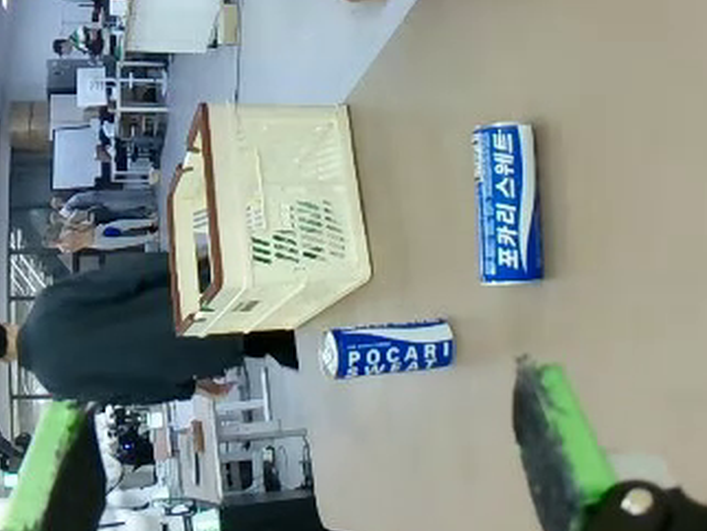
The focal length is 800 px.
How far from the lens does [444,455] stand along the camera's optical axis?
0.75 metres

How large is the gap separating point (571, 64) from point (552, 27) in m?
0.04

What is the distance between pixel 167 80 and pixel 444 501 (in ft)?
15.06

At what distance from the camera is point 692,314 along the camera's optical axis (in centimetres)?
45.5

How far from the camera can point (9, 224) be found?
4639mm

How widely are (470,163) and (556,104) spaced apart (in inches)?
5.24

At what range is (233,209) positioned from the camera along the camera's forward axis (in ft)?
2.65

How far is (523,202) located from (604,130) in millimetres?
89

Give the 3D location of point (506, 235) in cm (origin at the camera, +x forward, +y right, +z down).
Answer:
(59.4, 11.5, -2.1)

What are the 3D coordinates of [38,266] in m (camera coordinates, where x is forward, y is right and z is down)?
(4.689, -1.938, 0.031)

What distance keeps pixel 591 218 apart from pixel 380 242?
0.37 m

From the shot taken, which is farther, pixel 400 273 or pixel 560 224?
pixel 400 273

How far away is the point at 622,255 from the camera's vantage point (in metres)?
0.51

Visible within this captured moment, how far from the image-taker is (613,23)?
1.655 feet

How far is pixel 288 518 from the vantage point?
87.60 inches

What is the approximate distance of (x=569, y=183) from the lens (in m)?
0.56

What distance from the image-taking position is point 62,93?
4703 mm

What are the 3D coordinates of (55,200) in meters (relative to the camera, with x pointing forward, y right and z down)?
(4.714, -1.838, -0.381)

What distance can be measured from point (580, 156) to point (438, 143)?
0.22 m
